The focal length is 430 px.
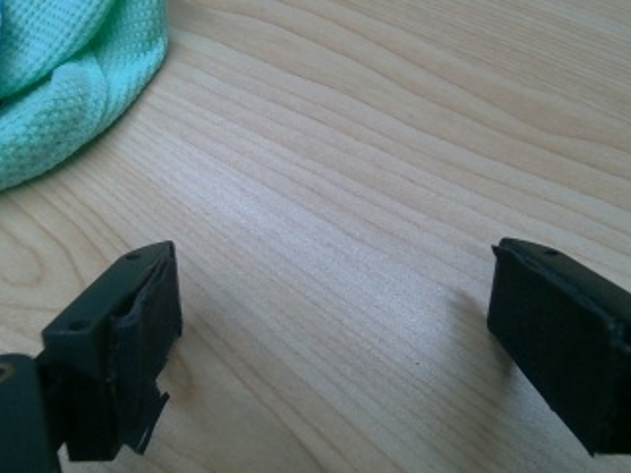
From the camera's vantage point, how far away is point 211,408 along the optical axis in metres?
0.093

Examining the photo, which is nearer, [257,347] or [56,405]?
[56,405]

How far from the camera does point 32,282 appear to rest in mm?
106

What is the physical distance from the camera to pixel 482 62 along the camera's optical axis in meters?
0.153

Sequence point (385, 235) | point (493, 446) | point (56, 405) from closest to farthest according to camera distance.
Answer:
point (56, 405) → point (493, 446) → point (385, 235)

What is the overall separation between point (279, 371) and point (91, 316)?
4.8 cm

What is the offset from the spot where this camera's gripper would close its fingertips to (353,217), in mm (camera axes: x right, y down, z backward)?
(6, -14, -7)

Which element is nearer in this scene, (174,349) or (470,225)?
(174,349)

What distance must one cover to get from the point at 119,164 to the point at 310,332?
0.076 m

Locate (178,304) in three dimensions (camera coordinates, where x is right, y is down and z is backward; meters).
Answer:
(-0.033, 0.016, -0.100)

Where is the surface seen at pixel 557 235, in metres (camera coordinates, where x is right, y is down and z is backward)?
(0.066, 0.000, -0.119)

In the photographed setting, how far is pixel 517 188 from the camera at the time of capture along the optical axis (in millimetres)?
127

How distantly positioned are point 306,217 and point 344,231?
1.1 centimetres

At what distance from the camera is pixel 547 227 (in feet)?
0.395

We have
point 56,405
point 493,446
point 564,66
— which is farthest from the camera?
point 564,66

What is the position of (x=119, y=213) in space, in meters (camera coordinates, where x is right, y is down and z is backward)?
(-0.055, -0.006, -0.117)

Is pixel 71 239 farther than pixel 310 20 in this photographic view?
No

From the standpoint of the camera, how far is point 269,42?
0.155 m

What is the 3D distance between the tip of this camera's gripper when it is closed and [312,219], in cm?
1.5

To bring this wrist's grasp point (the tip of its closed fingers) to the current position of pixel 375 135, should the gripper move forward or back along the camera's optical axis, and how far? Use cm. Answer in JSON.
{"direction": "forward", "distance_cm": 2.2}

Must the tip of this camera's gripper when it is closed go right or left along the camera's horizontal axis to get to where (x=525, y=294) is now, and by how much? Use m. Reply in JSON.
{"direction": "right", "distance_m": 0.034}

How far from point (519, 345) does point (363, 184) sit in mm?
61

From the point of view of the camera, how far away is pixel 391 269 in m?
0.112

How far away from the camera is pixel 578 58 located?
0.156 metres

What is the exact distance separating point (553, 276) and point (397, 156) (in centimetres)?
6.6

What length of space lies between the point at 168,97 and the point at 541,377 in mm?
130

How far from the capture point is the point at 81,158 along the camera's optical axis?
126mm
